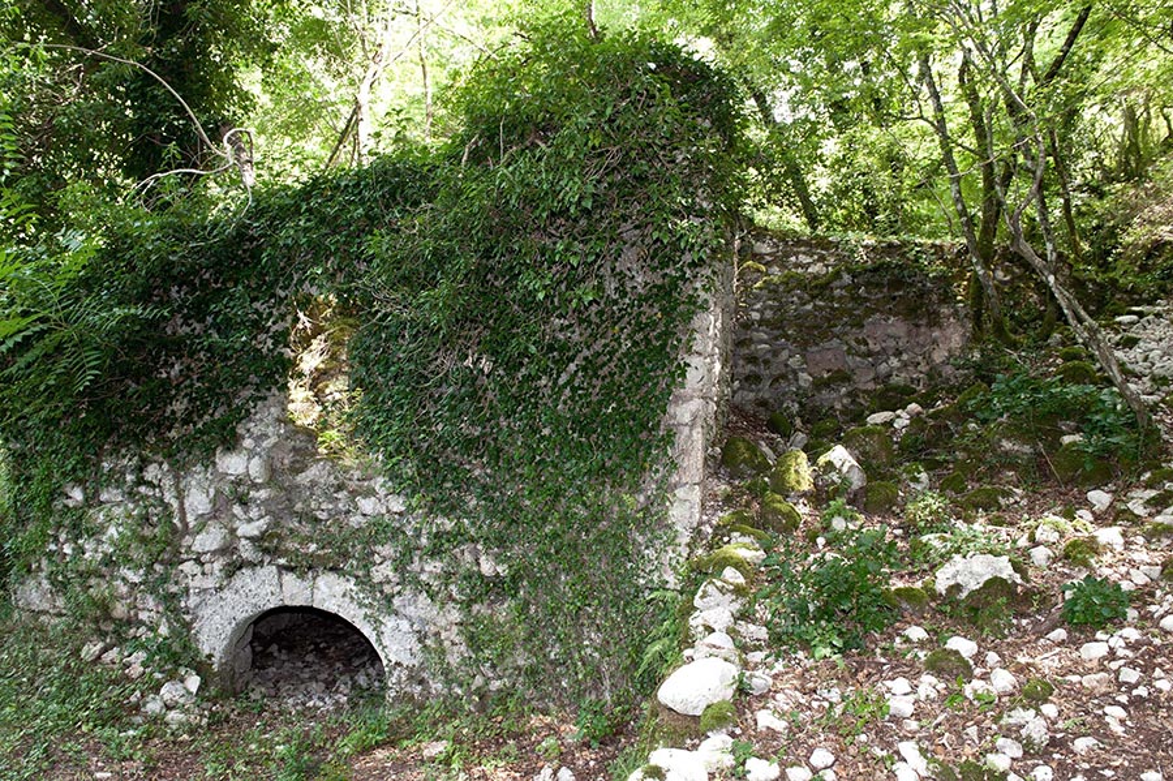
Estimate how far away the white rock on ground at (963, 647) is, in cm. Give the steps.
Edges: (948, 638), (976, 654)
Actual span: about 16.2 cm
Span in pixels = sqrt((976 - 948)^2 + (654 - 638)^2) = 32 px
Focal length: about 690 px
Depth = focal length * actual span / span in pixels = 690 * 16.2 / 32 = 349.3 cm
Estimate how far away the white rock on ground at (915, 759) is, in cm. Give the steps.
Edges: (904, 741), (924, 777)
Actual span: about 17.5 cm
Span in pixels = sqrt((924 - 904)^2 + (777 - 741)^2) = 41 px
Depth = focal length * actual span / span in pixels = 690 * 17.5 / 41 = 294.5 cm
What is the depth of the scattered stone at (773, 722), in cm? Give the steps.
Edges: (755, 720), (788, 724)
Actual span: about 15.5 cm
Span in pixels = sqrt((788 - 755)^2 + (724 - 720)^2) = 33 px
Depth = focal length * actual span / span in pixels = 690 * 15.5 / 33 = 324.1 cm
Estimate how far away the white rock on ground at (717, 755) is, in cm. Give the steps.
Edges: (713, 733), (713, 772)
Actual span: about 17.5 cm
Span in pixels = 772 - 733 = 39 px
Depth = focal length * actual span / span in pixels = 690 * 17.5 / 39 = 309.6 cm
